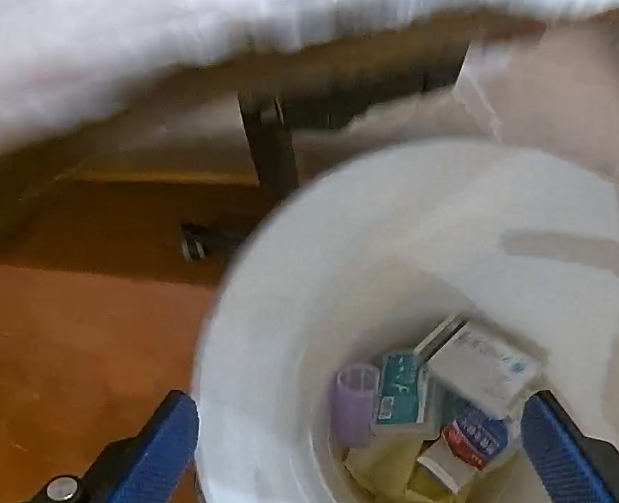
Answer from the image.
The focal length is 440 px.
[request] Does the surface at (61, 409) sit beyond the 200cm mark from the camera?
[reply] No.
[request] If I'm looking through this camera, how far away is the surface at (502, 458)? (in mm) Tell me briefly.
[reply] The depth of the surface at (502, 458) is 332mm.
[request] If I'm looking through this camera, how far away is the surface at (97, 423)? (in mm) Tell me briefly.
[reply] The surface at (97, 423) has a depth from the camera of 927mm.
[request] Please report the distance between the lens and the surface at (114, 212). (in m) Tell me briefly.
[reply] From the viewpoint of this photo, the surface at (114, 212) is 1.197m away.
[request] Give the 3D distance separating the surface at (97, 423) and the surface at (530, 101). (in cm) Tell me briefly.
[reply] The straight-line distance between the surface at (97, 423) and the surface at (530, 101) is 109.7cm.
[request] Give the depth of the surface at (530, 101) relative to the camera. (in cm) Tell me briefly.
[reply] Looking through the camera, the surface at (530, 101) is about 51.7cm away.
